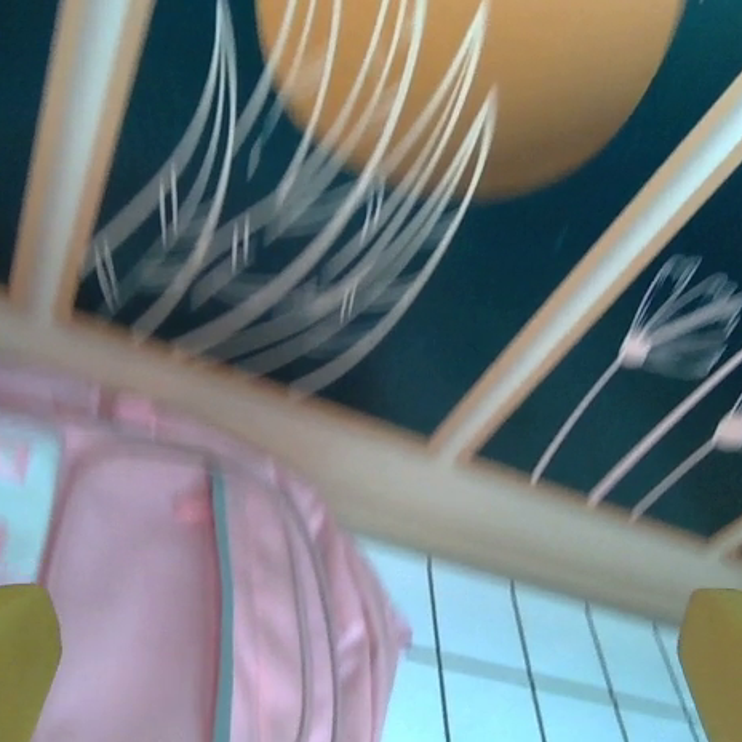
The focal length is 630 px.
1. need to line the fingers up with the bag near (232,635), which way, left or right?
left
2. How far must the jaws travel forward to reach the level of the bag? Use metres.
0.188
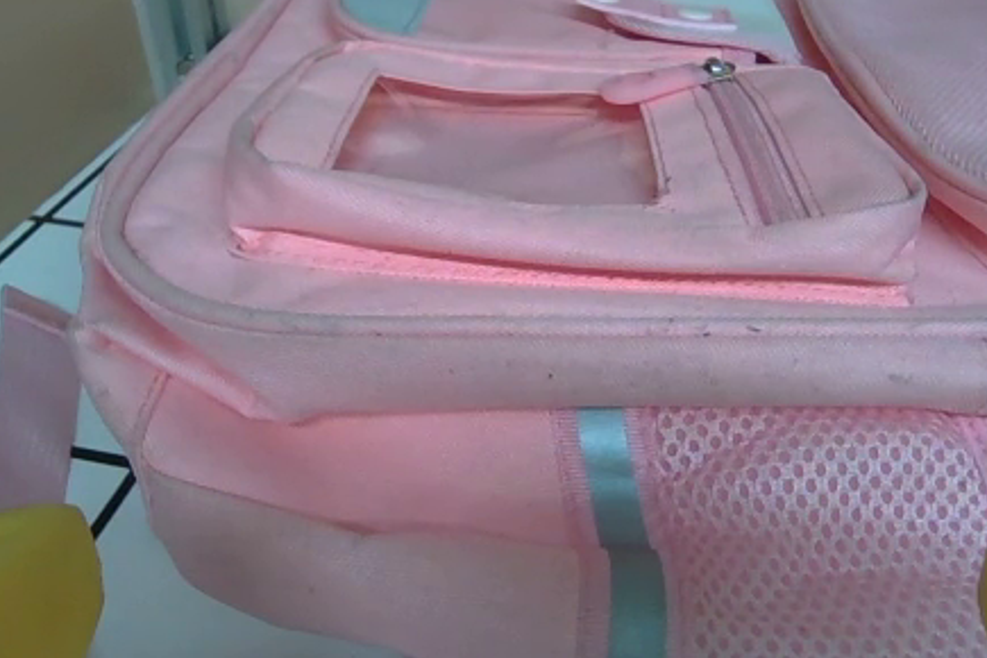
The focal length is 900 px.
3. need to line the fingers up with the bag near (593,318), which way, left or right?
right
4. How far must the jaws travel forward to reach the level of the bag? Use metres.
0.074
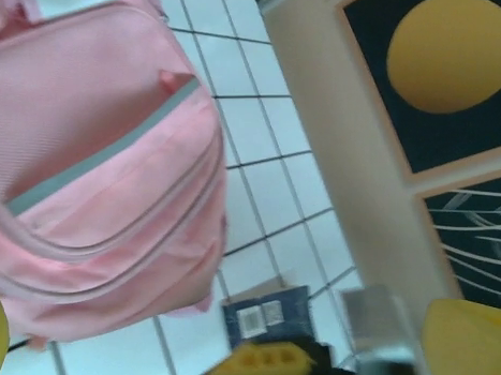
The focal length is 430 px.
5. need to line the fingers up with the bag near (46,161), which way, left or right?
left
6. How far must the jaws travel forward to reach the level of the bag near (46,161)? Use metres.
0.157
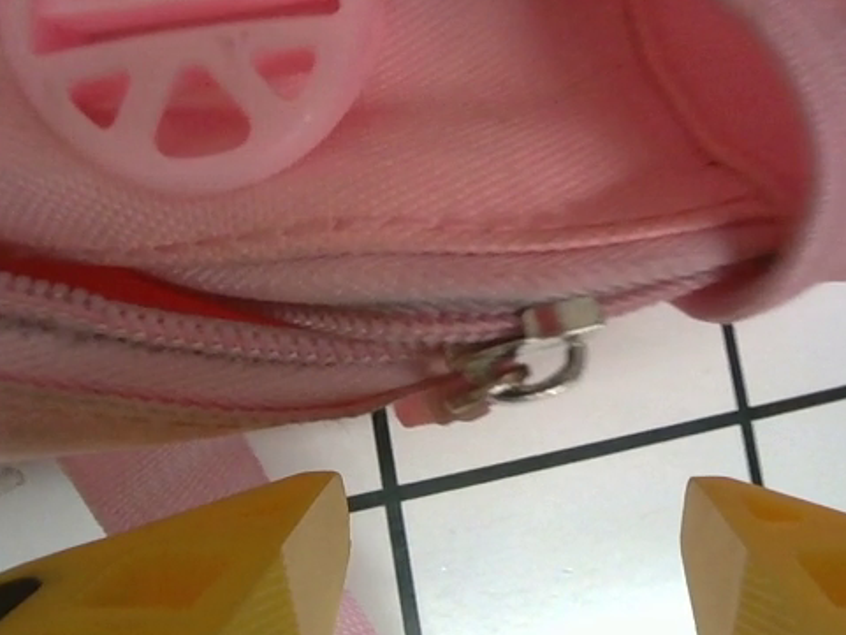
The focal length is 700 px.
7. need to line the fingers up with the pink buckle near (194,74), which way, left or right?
left
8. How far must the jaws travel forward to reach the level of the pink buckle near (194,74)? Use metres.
0.010
